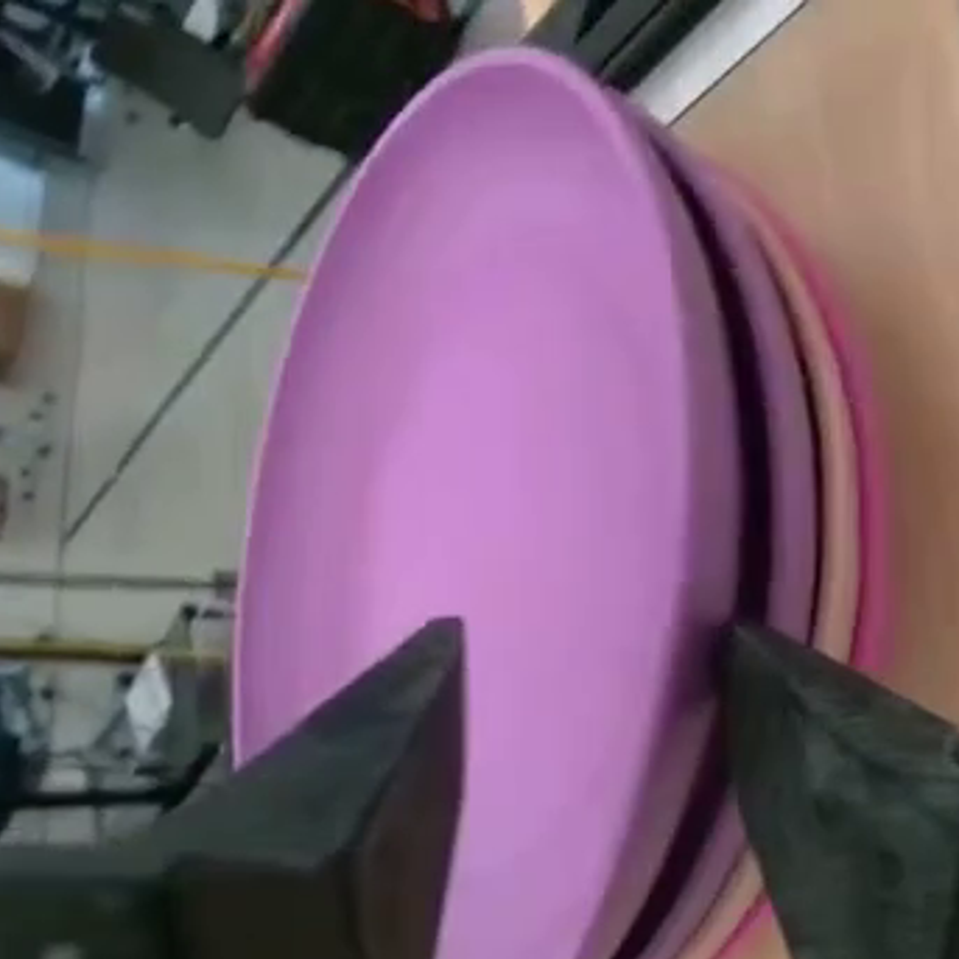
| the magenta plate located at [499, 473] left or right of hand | Left. |
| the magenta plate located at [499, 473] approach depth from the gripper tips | 9.1 cm. |
